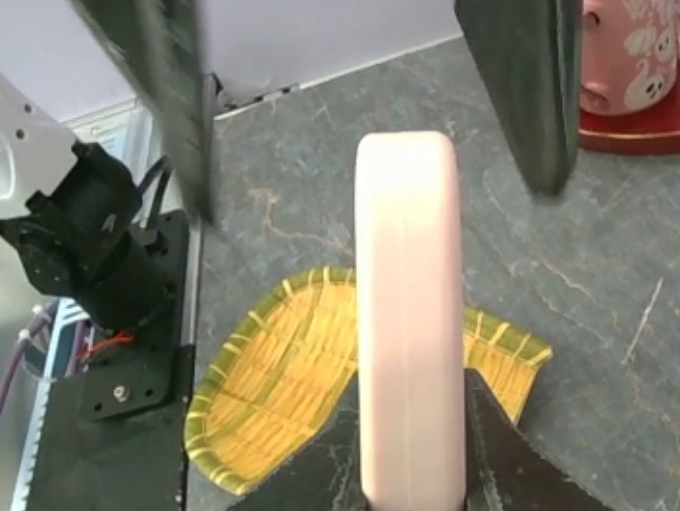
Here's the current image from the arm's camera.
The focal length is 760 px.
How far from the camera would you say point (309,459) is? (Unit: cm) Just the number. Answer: 10.0
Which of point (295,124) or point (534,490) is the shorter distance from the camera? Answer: point (534,490)
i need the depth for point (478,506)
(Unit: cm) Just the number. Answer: 8.3
